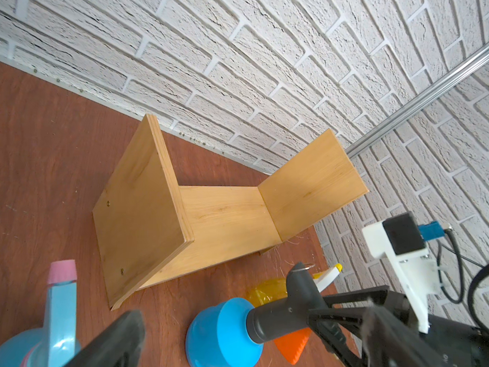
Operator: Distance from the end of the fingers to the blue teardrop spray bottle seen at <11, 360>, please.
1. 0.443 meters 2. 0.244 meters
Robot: 2. 0.244 meters
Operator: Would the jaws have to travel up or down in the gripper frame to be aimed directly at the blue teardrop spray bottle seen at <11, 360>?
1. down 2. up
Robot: 1. down
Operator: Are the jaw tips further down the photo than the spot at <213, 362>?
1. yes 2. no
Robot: 2. no
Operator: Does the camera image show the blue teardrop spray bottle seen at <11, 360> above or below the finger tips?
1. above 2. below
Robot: 2. below
